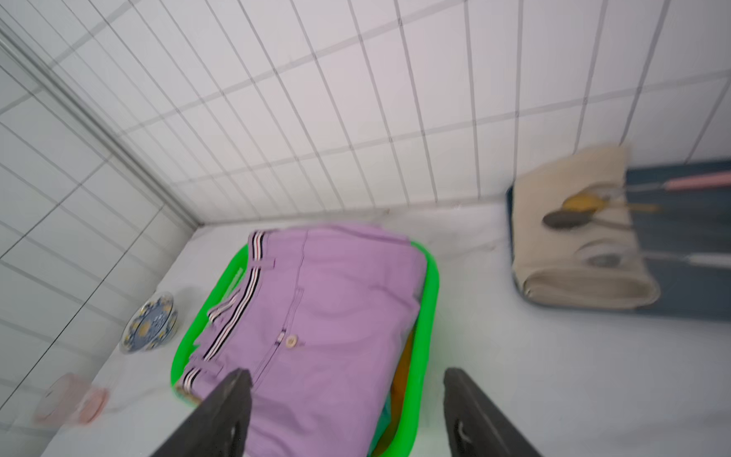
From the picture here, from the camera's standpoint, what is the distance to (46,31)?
0.469m

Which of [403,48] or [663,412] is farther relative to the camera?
[403,48]

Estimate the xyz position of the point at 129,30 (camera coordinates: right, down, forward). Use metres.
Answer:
(-0.399, -0.312, 0.443)

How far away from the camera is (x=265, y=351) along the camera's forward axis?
1.114 ft

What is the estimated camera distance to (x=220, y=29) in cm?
42.0

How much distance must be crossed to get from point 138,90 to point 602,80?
30.23 inches

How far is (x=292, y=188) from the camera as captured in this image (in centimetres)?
63.6

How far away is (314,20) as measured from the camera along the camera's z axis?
15.29 inches

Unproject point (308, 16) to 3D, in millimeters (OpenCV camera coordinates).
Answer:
(-82, -279, 387)

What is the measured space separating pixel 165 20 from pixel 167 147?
0.919 feet

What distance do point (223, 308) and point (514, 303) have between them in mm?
403

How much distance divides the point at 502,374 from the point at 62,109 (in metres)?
0.951

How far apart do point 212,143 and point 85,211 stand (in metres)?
0.348

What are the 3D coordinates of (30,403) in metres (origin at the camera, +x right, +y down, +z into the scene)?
(-0.667, 0.325, 0.520)

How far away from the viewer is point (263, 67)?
44.9 cm

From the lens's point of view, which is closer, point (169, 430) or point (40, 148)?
point (169, 430)

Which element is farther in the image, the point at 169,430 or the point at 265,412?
the point at 169,430

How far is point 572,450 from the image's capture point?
0.898 feet

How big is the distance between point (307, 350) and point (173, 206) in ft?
2.266

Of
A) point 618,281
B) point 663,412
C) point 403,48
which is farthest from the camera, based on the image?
point 403,48

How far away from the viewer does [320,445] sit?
255mm

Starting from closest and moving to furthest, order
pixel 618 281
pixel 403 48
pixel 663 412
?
pixel 663 412 < pixel 618 281 < pixel 403 48

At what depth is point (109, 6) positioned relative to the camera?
1.375ft
